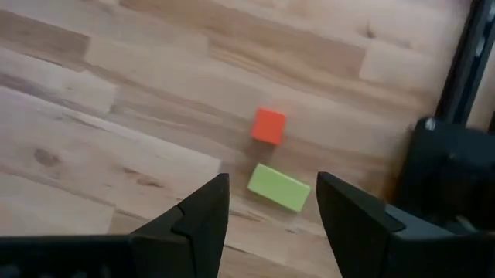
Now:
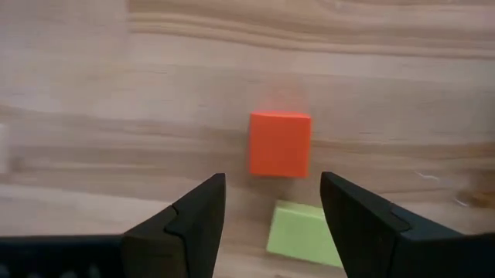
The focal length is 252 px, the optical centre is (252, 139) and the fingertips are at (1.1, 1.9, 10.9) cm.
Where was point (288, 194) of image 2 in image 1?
[267, 160]
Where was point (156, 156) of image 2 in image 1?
[200, 124]
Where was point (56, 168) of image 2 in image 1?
[136, 116]
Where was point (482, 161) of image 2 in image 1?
[372, 165]
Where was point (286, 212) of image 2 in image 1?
[264, 167]
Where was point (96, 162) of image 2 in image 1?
[162, 119]
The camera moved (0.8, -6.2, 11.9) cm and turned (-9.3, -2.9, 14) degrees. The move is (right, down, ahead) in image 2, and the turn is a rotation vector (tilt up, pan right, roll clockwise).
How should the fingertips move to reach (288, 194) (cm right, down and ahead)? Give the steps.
Same point in image 1: (267, 160)
Lens distortion: small
With the camera's turn undone = (267, 160) rotated by (9.3, 2.9, -14) degrees = (279, 114)
Shift in y = 114 - 194 = -80 px
Pixels from centre = 114 - 139 = -25 px
Depth = (focal length * move down - pixels from centre * move ahead) / shift = (252 * (-6.2) - (-25) * 11.9) / (-80) = (-1562.4 - (-297.5)) / (-80) = -1264.9 / (-80) = 15.8 cm
Right of the camera = (x - centre x) * depth / focal length = (288 - 252) * 15.8 / 252 = 2.3 cm
Down from the camera = (y - centre y) * depth / focal length = (194 - 139) * 15.8 / 252 = 3.4 cm
From the fingertips = (right, down, depth) - fingertips = (2.3, 3.4, 15.8) - (1.1, 1.9, 10.9) = (1.2, 1.5, 4.9) cm
Would closing now pinch that exact spot? no
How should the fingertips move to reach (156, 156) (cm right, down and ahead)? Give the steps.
Same point in image 1: (200, 124)
Lens distortion: small
With the camera's turn undone = (200, 124) rotated by (9.3, 2.9, -14) degrees = (205, 95)
Shift in y = 95 - 156 = -61 px
Pixels from centre = 95 - 139 = -44 px
Depth = (focal length * move down - pixels from centre * move ahead) / shift = (252 * (-6.2) - (-44) * 11.9) / (-61) = (-1562.4 - (-523.6)) / (-61) = -1038.8 / (-61) = 17.0 cm
Right of the camera = (x - centre x) * depth / focal length = (156 - 252) * 17.0 / 252 = -6.5 cm
Down from the camera = (y - centre y) * depth / focal length = (156 - 139) * 17.0 / 252 = 1.1 cm
From the fingertips = (right, down, depth) - fingertips = (-6.5, 1.1, 17.0) - (1.1, 1.9, 10.9) = (-7.6, -0.8, 6.1) cm
Would closing now pinch that exact spot? no
